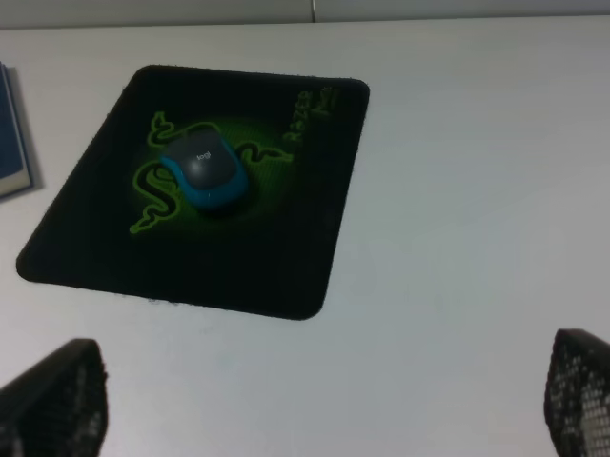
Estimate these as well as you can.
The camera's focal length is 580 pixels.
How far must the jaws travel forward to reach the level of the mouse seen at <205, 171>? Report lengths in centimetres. 34.9 cm.
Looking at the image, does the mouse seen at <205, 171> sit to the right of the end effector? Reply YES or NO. NO.
